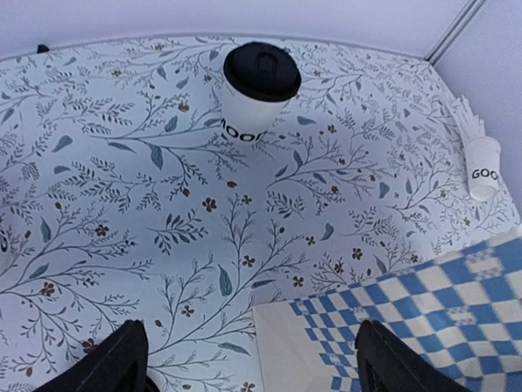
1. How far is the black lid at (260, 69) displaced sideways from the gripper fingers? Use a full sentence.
The lateral shift required before the jaws line up with the black lid at (260, 69) is 8mm to the right.
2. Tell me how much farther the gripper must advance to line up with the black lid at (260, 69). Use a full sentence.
Only counting the approach direction, the black lid at (260, 69) is forward of the fingertip plane by 262mm.
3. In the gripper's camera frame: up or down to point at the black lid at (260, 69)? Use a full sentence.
To point right at the black lid at (260, 69), the image-frame shift for the gripper is up.
